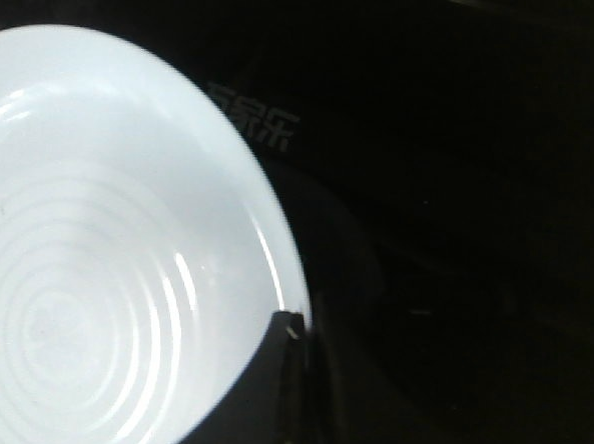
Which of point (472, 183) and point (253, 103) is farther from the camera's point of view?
point (253, 103)

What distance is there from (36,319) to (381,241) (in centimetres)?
11.1

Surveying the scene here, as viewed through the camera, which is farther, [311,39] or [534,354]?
[311,39]

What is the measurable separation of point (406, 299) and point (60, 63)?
0.127 metres

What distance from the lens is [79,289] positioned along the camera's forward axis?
0.450 ft

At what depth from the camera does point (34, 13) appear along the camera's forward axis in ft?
0.797

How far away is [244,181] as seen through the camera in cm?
12.2

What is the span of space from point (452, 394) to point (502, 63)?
0.114 metres

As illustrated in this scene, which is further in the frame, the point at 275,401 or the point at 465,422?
the point at 465,422

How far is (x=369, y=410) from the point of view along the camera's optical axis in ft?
0.241

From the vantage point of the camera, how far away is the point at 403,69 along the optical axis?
0.593 feet

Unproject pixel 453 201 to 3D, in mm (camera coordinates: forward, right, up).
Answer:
(171, 54, 7)

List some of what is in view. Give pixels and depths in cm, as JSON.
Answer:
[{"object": "plate", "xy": [102, 274], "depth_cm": 13.7}]

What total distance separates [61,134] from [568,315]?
160mm

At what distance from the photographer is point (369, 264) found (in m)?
0.177

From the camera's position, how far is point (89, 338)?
0.447ft

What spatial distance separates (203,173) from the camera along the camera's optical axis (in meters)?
0.127

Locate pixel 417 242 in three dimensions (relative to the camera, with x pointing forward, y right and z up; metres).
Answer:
(0.173, 0.042, -0.007)
